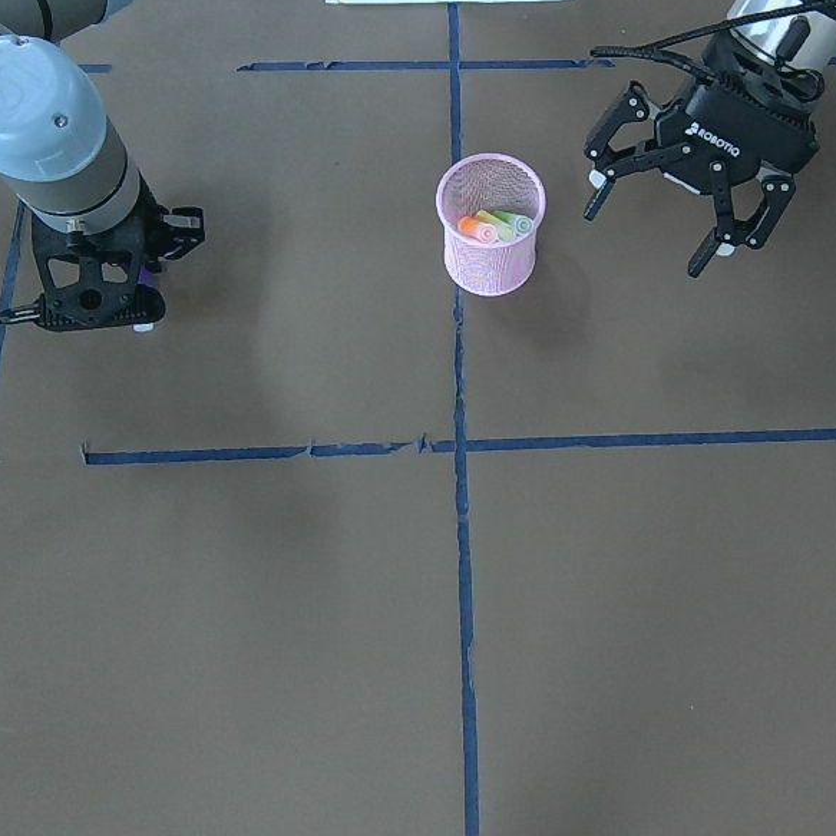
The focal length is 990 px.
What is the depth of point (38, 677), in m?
0.748
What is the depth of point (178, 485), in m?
0.810
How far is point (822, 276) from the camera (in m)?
0.917
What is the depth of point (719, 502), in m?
0.821
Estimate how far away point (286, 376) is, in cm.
85.0
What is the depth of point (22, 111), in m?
0.559
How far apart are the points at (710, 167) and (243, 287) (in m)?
0.430
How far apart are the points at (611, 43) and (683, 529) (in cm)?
50.5
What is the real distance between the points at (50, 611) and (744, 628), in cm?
54.2
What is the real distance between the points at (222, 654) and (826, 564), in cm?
48.3
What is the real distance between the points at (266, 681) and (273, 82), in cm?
55.9
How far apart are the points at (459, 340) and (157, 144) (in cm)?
35.2
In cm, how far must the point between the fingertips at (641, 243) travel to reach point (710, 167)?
8.4
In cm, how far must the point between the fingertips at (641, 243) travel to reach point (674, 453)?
19.5
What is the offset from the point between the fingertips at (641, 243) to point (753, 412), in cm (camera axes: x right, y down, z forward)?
10.7, 13.8, 9.5
